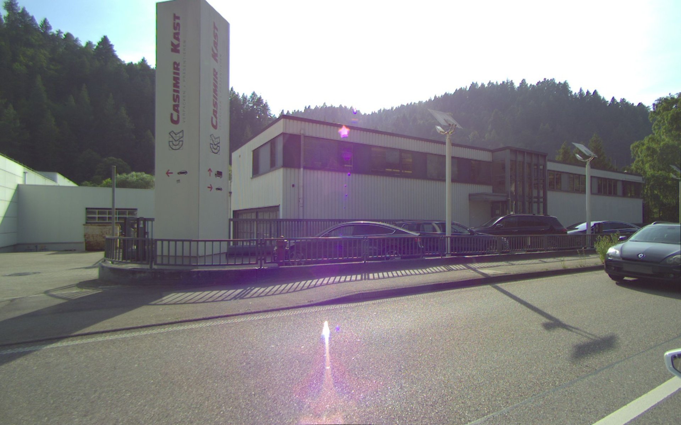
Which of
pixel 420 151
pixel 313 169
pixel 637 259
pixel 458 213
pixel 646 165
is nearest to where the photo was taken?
pixel 637 259

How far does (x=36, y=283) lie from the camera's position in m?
7.18

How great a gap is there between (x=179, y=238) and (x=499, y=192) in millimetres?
21156

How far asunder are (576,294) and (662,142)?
147 feet

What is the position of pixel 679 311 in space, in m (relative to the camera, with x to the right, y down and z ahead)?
(5.36, 1.49, 5.58)

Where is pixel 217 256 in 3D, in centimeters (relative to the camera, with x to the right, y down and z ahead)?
(-311, 98, 862)

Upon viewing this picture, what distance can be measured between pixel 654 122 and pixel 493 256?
148 feet

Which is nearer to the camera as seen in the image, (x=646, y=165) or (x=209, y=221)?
(x=209, y=221)

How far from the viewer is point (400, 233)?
9.45 meters

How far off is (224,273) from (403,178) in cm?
1499

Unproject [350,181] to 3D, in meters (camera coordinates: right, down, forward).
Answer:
(0.42, -1.72, 18.56)

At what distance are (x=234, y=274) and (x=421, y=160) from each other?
16.2 m

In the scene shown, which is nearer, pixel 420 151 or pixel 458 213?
pixel 420 151

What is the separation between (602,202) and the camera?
108 feet

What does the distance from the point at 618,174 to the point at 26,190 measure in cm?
6041

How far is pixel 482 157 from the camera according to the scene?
79.2 feet

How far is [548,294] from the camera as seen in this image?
6658 mm

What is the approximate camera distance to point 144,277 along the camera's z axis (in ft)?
22.8

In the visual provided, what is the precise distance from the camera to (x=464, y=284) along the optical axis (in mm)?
7458

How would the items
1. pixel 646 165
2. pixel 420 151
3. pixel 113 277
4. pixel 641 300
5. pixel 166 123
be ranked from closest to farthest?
pixel 641 300 → pixel 113 277 → pixel 166 123 → pixel 420 151 → pixel 646 165

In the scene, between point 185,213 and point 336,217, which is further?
point 336,217

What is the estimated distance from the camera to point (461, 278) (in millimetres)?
7623

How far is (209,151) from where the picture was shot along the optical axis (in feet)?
27.0
